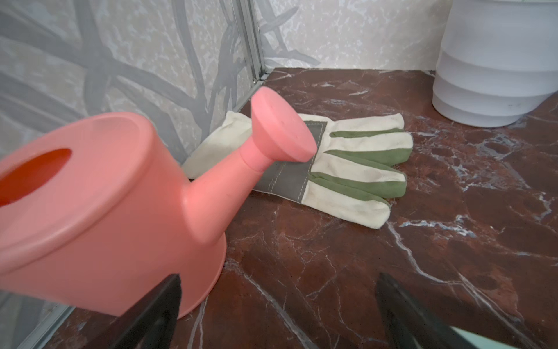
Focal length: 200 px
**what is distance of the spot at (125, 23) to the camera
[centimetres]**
Approximately 23.8 centimetres.

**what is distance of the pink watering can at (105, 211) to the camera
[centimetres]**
Approximately 8.0 centimetres.

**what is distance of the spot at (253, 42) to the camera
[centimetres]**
Approximately 42.1 centimetres.

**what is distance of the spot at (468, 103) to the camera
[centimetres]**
Approximately 21.9 centimetres.

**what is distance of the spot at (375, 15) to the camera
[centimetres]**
Approximately 33.9 centimetres.

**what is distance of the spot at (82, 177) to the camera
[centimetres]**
Approximately 8.8 centimetres.

